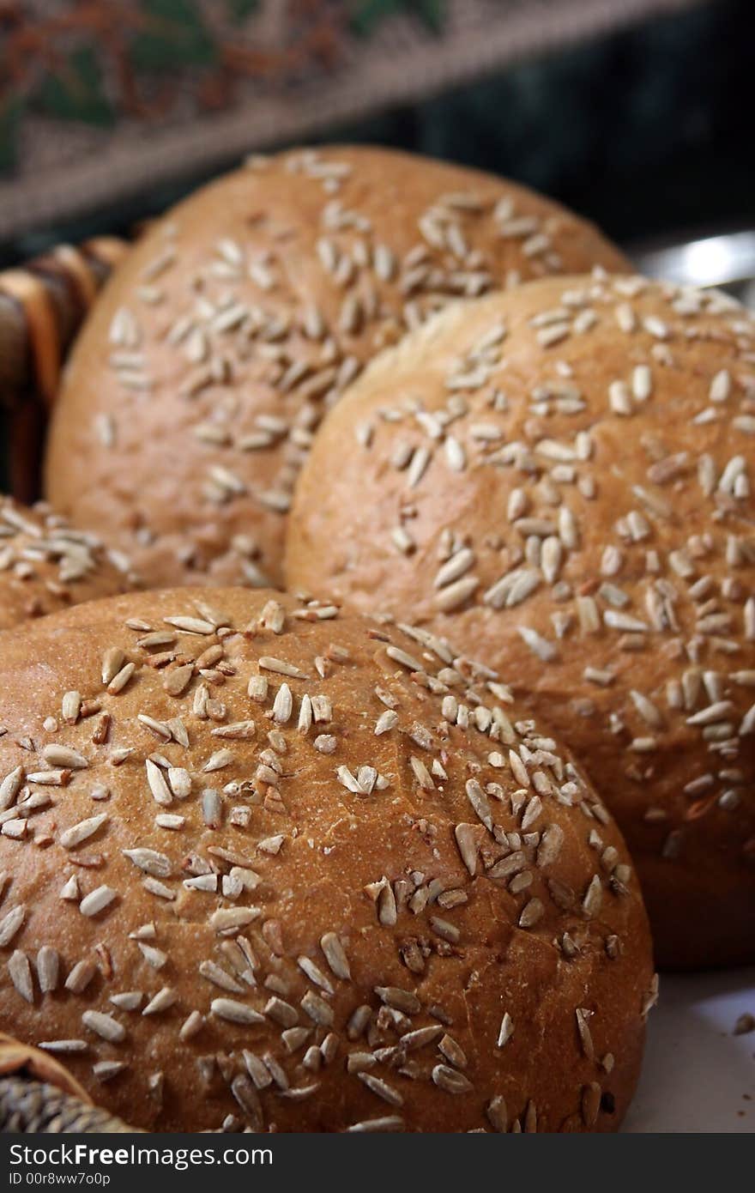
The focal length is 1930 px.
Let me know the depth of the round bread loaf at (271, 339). 521 mm
